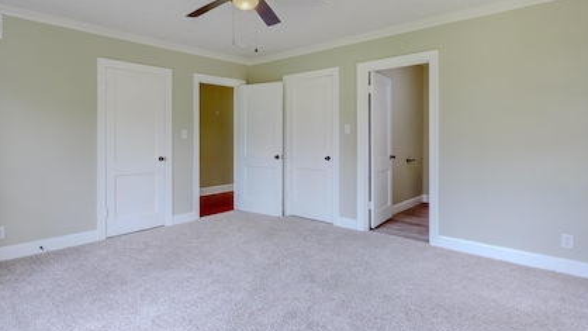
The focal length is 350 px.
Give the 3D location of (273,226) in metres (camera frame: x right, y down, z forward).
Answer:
(-0.30, 0.79, 4.61)

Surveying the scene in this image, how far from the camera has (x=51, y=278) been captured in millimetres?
2802

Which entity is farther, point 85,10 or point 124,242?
point 124,242

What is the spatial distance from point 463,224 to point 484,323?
1.54m

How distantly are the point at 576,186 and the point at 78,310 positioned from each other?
4046 millimetres

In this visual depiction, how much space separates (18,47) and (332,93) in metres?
3.55

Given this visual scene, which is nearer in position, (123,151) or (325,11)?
(325,11)

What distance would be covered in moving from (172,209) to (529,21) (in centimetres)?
441

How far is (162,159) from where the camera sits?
175 inches

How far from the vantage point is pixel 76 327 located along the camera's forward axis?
6.92 feet

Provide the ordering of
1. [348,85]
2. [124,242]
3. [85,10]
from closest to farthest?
1. [85,10]
2. [124,242]
3. [348,85]

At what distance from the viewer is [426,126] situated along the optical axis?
21.5ft

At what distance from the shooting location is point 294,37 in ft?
14.0

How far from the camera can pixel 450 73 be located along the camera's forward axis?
3.71 meters

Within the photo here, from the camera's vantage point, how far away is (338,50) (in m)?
4.54

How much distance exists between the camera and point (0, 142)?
307 centimetres

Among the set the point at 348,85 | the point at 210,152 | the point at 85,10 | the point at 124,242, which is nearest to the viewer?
the point at 85,10

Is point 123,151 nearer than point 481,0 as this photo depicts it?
No

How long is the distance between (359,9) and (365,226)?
8.36ft

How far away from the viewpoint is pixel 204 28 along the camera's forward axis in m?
3.81

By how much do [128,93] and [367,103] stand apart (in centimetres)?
296

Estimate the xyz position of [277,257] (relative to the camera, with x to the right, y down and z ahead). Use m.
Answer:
(-0.18, 0.90, 3.46)

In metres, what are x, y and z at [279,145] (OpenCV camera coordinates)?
(-0.25, -0.30, 5.10)
